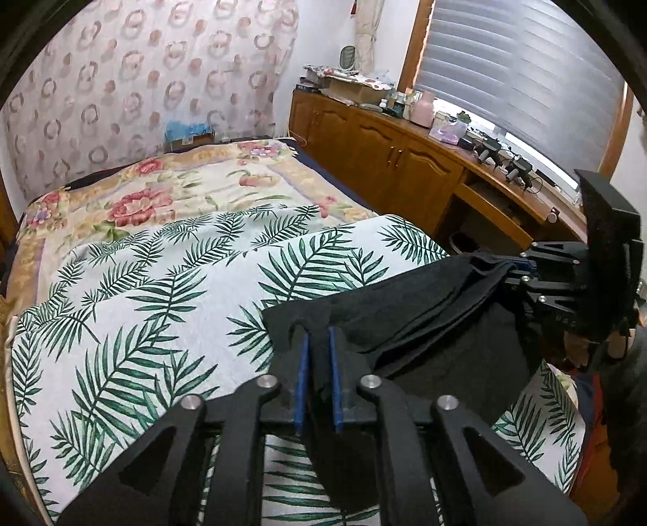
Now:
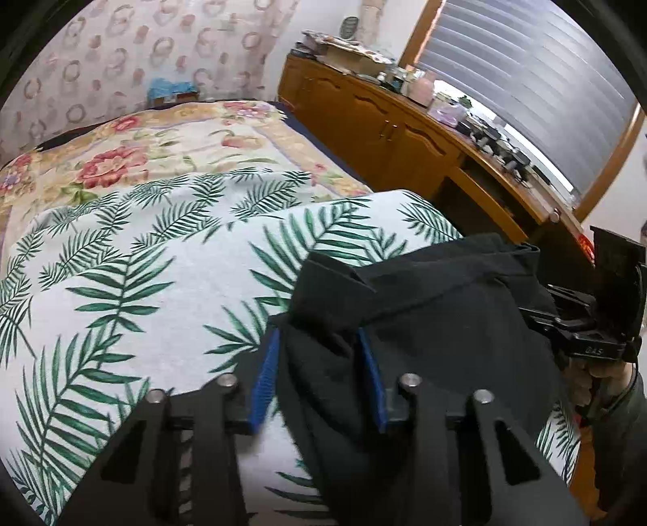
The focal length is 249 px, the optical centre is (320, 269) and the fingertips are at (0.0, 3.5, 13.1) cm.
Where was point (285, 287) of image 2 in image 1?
[282, 292]
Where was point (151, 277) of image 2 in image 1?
[191, 288]
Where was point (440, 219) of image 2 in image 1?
[420, 236]
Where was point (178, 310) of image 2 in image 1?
[210, 307]
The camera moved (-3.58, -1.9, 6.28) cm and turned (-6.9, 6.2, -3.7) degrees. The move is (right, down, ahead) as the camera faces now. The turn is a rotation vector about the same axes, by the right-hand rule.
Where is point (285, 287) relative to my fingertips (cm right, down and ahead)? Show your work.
In image 1: (282, 292)
Lens distortion: small
Corrected for the turn = (282, 292) rotated by (6.9, -6.2, 3.7) degrees = (254, 259)
Shift in x = 254 - 285 = -31 px
Pixels from centre = 254 - 320 = -66 px
Depth = (focal length · move right - pixels from centre · move ahead) / shift = (249 · (-3.58) - (-66) · 6.28) / (-31) = (-891.42 - (-414.48)) / (-31) = -476.94 / (-31) = 15.4 cm
Right of the camera = (x - centre x) · depth / focal length = (285 - 320) · 15.4 / 249 = -2.2 cm
Down from the camera = (y - centre y) · depth / focal length = (287 - 269) · 15.4 / 249 = 1.1 cm
From the fingertips = (right, down, depth) - fingertips = (-2.2, 1.1, 15.4) - (0.0, 3.5, 13.1) = (-2.2, -2.4, 2.3) cm
Would closing now pinch that exact spot? no
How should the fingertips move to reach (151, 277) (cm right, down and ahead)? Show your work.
In image 1: (191, 288)
Lens distortion: large, but it has little effect on this depth
Corrected for the turn = (191, 288) rotated by (6.9, -6.2, 3.7) degrees = (155, 248)
Shift in y = 248 - 277 = -29 px
Pixels from centre = 248 - 269 = -21 px
Depth = (focal length · move down - pixels from centre · move ahead) / shift = (249 · (-1.9) - (-21) · 6.28) / (-29) = (-473.1 - (-131.88)) / (-29) = -341.22 / (-29) = 11.8 cm
Right of the camera ≈ -9.7 cm
Down from the camera ≈ 0.5 cm
From the fingertips = (right, down, depth) - fingertips = (-9.7, 0.5, 11.8) - (0.0, 3.5, 13.1) = (-9.7, -3.0, -1.3) cm
Would closing now pinch that exact spot? no
